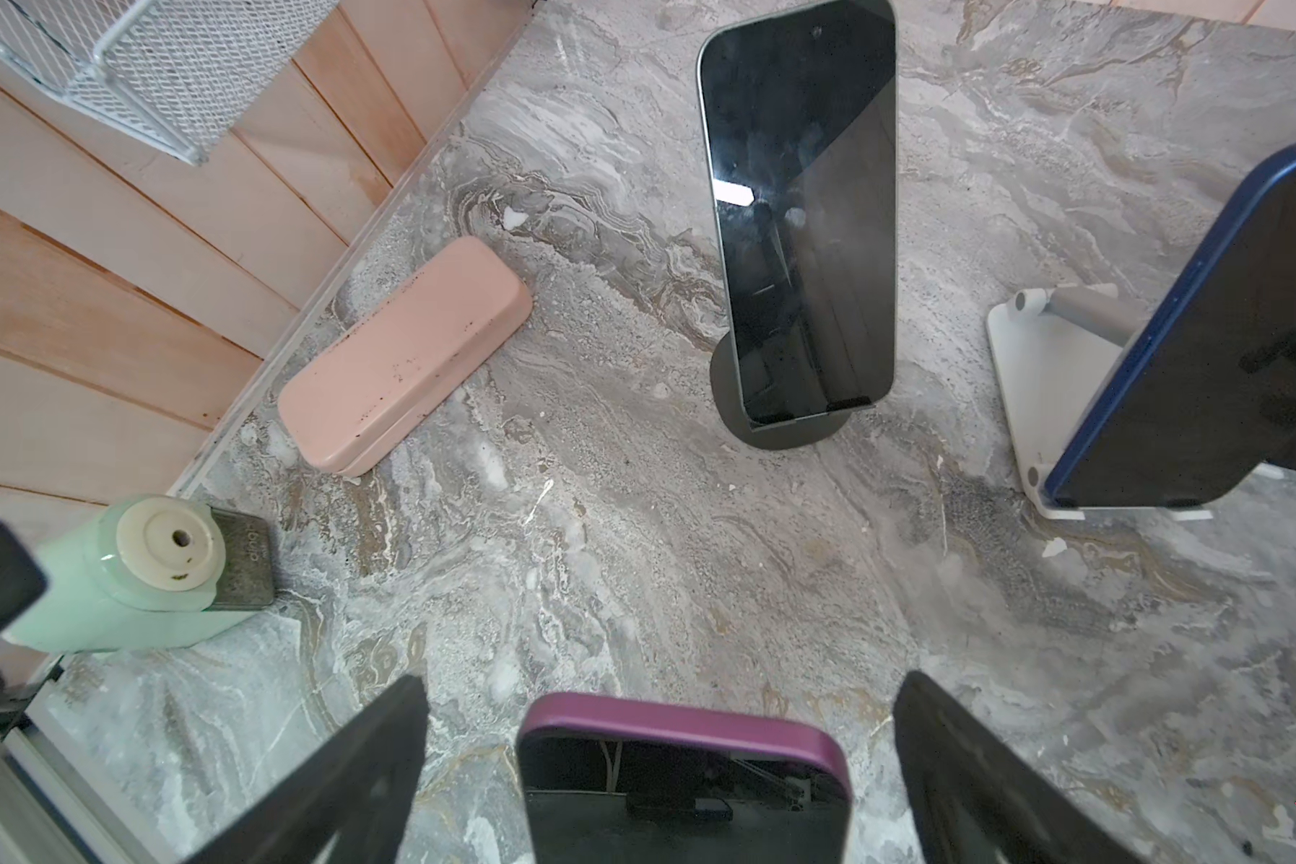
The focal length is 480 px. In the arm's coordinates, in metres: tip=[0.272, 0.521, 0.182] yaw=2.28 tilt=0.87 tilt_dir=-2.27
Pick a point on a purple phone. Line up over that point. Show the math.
Purple phone: pixel (652, 783)
Spot straight below the gripper: (661, 694)
Error right in the picture ≈ -0.003 m
Error up in the picture ≈ -0.016 m
Picture right, in the arm's axes = (cos(yaw), sin(yaw)) = (cos(2.28), sin(2.28)) = (-0.651, 0.759)
Picture up, in the arm's axes = (-sin(yaw), cos(yaw)) = (-0.759, -0.651)
Move = error right × picture right + error up × picture up = -0.003 × (-0.651, 0.759) + (-0.016) × (-0.759, -0.651) = (0.014, 0.008) m
Target = tip + move = (0.272, 0.521) + (0.014, 0.008) = (0.286, 0.529) m
Distance to move = √(0.014² + 0.008²) = 0.016 m
Lined up before moving (within 0.02 m)? 0.016 < 0.02, so yes
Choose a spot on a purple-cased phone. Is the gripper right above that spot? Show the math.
Purple-cased phone: pixel (565, 711)
Spot straight below the gripper: (661, 694)
Error right in the picture ≈ -0.020 m
Error up in the picture ≈ -0.003 m
Picture right, in the arm's axes = (cos(yaw), sin(yaw)) = (cos(2.28), sin(2.28)) = (-0.651, 0.759)
Picture up, in the arm's axes = (-sin(yaw), cos(yaw)) = (-0.759, -0.651)
Move = error right × picture right + error up × picture up = -0.020 × (-0.651, 0.759) + (-0.003) × (-0.759, -0.651) = (0.015, -0.013) m
Target = tip + move = (0.272, 0.521) + (0.015, -0.013) = (0.287, 0.508) m
Distance to move = √(0.015² + (-0.013)²) = 0.01985 m
Lined up (within 0.02 m)? 0.01985 < 0.02, so yes
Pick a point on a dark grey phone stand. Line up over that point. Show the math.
Dark grey phone stand: pixel (724, 398)
Spot straight below the gripper: (661, 694)
Error right in the picture ≈ 0.012 m
Error up in the picture ≈ 0.134 m
Picture right, in the arm's axes = (cos(yaw), sin(yaw)) = (cos(2.28), sin(2.28)) = (-0.651, 0.759)
Picture up, in the arm's axes = (-sin(yaw), cos(yaw)) = (-0.759, -0.651)
Move = error right × picture right + error up × picture up = 0.012 × (-0.651, 0.759) + 0.134 × (-0.759, -0.651) = (-0.110, -0.078) m
Target = tip + move = (0.272, 0.521) + (-0.110, -0.078) = (0.162, 0.443) m
Distance to move = √((-0.110)² + (-0.078)²) = 0.135 m
Lined up before moving (within 0.02 m)? 0.135 ≥ 0.02, so no
